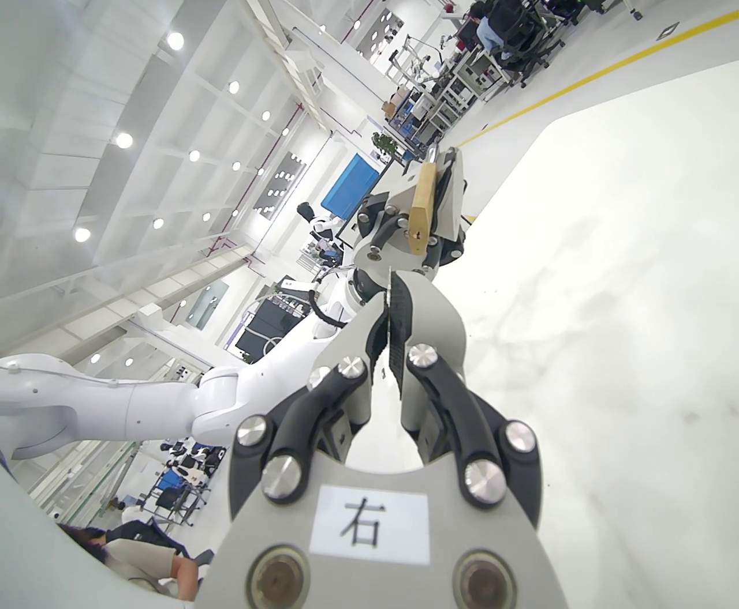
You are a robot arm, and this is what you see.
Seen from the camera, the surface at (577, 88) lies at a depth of 211.7 cm.
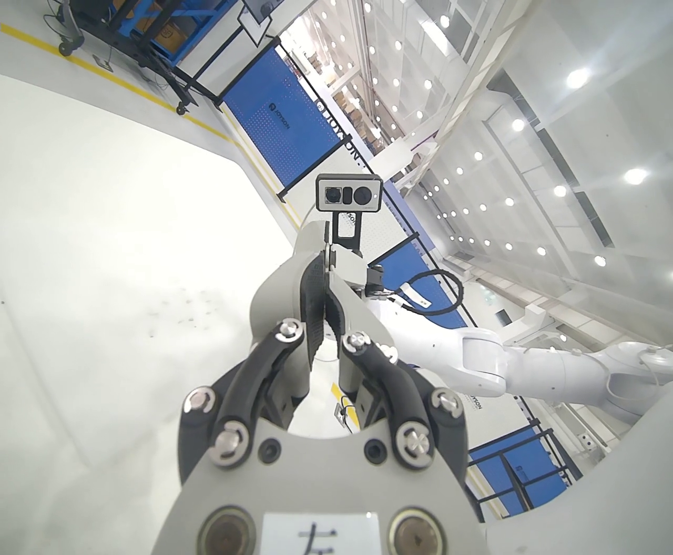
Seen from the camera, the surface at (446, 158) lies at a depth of 577.4 cm.
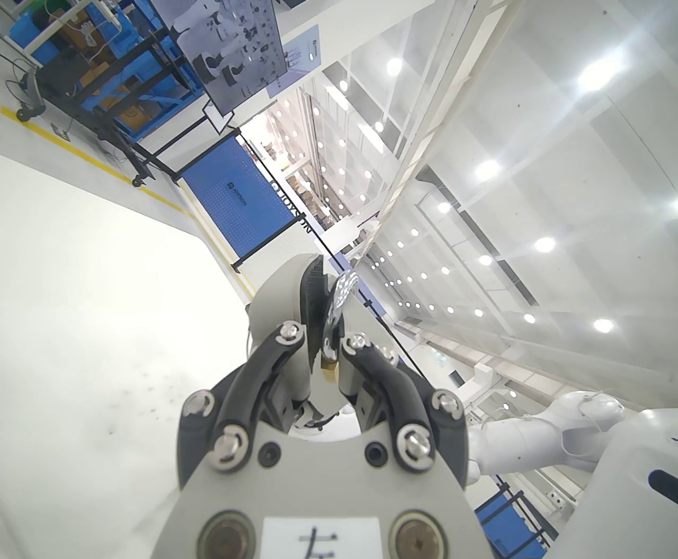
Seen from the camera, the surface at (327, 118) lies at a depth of 548.8 cm.
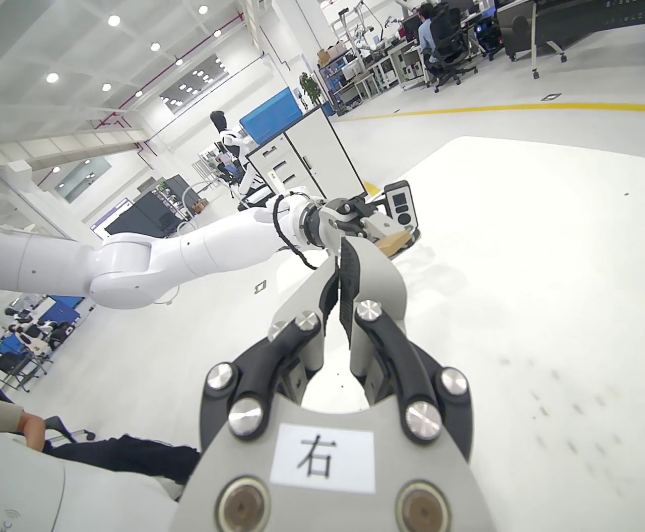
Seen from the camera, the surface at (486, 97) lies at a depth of 273.4 cm.
